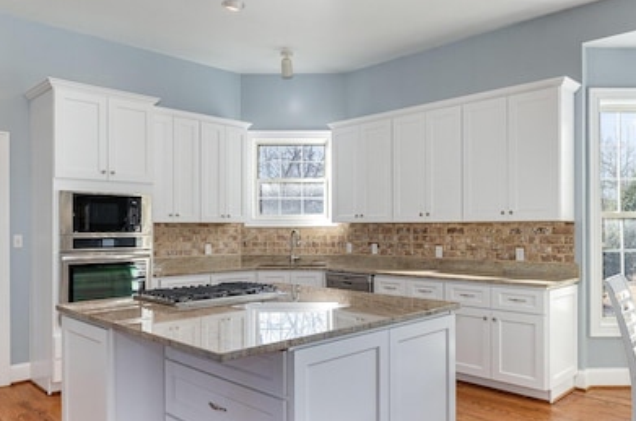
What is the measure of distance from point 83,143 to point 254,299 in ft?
7.75

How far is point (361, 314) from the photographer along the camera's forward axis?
226 cm

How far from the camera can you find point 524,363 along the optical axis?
150 inches

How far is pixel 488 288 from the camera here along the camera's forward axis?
13.2ft

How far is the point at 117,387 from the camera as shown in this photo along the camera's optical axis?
2.27 meters

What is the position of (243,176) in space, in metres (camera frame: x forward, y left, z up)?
(5.66, 0.81, 0.36)

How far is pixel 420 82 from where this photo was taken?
17.4 ft

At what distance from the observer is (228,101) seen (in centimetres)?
592

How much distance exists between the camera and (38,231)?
4.22 m

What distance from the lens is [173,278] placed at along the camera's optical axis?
184 inches

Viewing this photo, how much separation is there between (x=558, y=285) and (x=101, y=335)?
3143 millimetres

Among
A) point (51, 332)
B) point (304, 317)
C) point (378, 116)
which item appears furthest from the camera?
point (378, 116)

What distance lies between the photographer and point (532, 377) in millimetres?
3761

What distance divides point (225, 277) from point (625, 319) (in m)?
3.48

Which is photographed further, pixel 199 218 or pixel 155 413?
pixel 199 218

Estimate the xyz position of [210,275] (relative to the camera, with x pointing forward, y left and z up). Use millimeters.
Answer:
(4987, 1036, -631)

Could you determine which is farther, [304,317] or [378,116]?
[378,116]

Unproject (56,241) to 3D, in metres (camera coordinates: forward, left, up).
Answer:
(3.97, 2.01, -0.24)

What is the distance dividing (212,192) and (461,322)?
2.75 meters

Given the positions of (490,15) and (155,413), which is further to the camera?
(490,15)

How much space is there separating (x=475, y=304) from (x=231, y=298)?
2.28 meters

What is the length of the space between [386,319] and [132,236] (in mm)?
2896

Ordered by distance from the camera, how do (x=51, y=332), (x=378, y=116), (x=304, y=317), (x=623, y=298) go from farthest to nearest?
(x=378, y=116) → (x=51, y=332) → (x=623, y=298) → (x=304, y=317)
